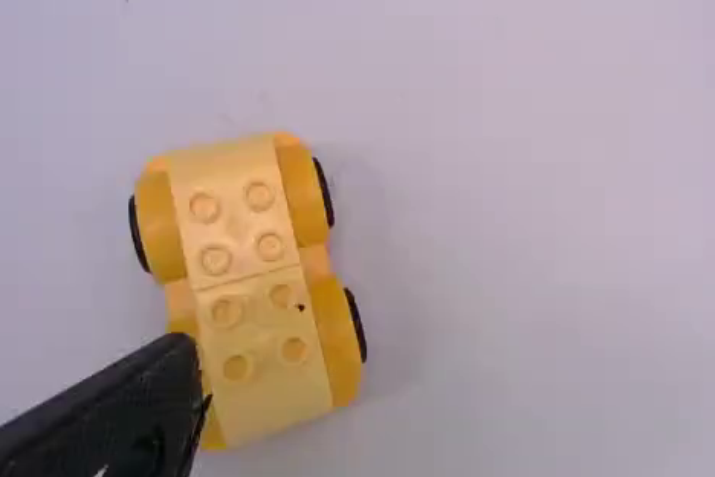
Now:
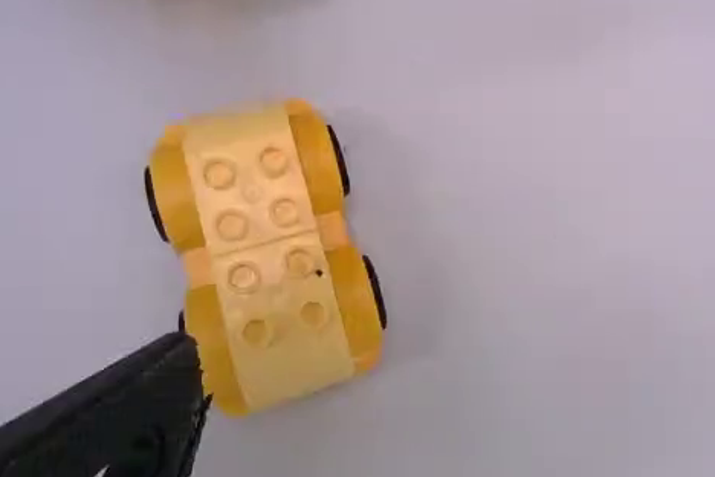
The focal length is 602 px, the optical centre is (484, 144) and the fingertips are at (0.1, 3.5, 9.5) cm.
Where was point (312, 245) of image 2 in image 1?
[295, 279]
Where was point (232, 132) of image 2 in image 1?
[219, 165]
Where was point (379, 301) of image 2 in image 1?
[360, 335]
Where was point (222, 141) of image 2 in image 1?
[208, 174]
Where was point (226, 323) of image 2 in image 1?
[207, 358]
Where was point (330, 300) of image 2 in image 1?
[311, 335]
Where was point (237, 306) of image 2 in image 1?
[218, 341]
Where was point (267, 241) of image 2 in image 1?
[250, 275]
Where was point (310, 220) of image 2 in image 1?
[294, 255]
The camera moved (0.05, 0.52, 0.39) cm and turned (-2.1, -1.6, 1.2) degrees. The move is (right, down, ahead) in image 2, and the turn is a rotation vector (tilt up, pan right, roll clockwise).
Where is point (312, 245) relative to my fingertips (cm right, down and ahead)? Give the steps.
Same point in image 1: (295, 279)
Lens distortion: small
With the camera's turn undone = (295, 279) rotated by (2.1, 1.6, -1.2) degrees = (317, 259)
Parallax in y = 259 − 245 = 14 px
Pixels from centre = 259 − 144 = 115 px
Depth = (focal length × move down − pixels from centre × move ahead) / parallax = (602 × 0.52 − 115 × 0.39) / 14 = (313.04 − 44.85) / 14 = 268.19 / 14 = 19.2 cm
Right of the camera = (x − centre x) × depth / focal length = (312 − 484) × 19.2 / 602 = -5.5 cm
Down from the camera = (y − centre y) × depth / focal length = (245 − 144) × 19.2 / 602 = 3.2 cm
From the fingertips = (right, down, depth) − fingertips = (-5.5, 3.2, 19.2) − (0.1, 3.5, 9.5) = (-5.6, -0.3, 9.7) cm
Between the fingers? no
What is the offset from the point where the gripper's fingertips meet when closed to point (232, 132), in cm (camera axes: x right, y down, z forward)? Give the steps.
Same point in image 1: (219, 165)
Lens distortion: small
With the camera's turn undone = (219, 165) rotated by (2.1, 1.6, -1.2) degrees = (239, 148)
Parallax in y = 148 − 132 = 16 px
Pixels from centre = 148 − 144 = 4 px
Depth = (focal length × move down − pixels from centre × move ahead) / parallax = (602 × 0.52 − 4 × 0.39) / 16 = (313.04 − 1.56) / 16 = 311.48 / 16 = 19.5 cm
Right of the camera = (x − centre x) × depth / focal length = (232 − 484) × 19.5 / 602 = -8.2 cm
Down from the camera = (y − centre y) × depth / focal length = (132 − 144) × 19.5 / 602 = -0.4 cm
From the fingertips = (right, down, depth) − fingertips = (-8.2, -0.4, 19.5) − (0.1, 3.5, 9.5) = (-8.3, -3.9, 10.0) cm
Between the fingers? no
